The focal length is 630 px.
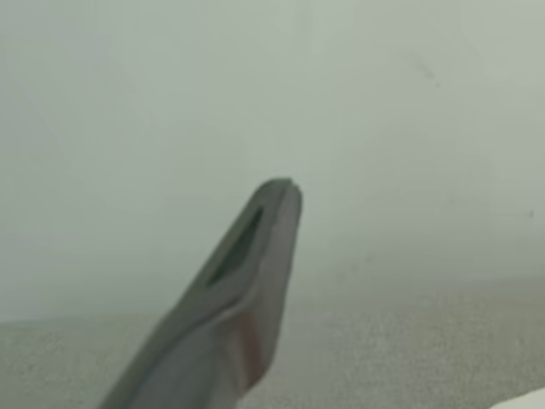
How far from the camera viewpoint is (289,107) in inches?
23.40

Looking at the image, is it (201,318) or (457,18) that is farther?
(457,18)

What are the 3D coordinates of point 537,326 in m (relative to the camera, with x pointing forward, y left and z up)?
(0.361, -0.152, -0.072)

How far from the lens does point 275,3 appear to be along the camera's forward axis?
0.546 metres

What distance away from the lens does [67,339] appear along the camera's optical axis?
41.3 cm

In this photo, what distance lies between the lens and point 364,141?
0.612m

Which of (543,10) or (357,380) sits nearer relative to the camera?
(357,380)

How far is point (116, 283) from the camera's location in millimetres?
691

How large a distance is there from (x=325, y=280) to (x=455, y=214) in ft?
0.504

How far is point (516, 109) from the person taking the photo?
0.595 meters

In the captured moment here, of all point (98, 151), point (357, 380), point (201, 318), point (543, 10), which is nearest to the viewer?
point (201, 318)

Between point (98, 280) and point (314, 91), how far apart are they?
0.287 m

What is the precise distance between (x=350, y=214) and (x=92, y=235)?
0.805 feet

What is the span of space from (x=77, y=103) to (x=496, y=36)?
1.252 ft

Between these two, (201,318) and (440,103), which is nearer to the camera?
(201,318)

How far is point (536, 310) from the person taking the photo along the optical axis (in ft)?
1.233

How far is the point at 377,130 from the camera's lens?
607 millimetres

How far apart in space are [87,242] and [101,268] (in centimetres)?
3.1

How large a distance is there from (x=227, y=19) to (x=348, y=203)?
0.714 ft

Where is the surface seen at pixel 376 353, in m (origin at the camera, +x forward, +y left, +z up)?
(0.356, -0.056, -0.080)

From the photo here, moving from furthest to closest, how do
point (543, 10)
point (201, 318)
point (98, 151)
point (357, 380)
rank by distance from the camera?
point (98, 151) → point (543, 10) → point (357, 380) → point (201, 318)

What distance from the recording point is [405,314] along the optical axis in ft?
1.279

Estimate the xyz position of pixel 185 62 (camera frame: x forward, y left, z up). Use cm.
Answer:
(57.4, 7.7, 12.5)
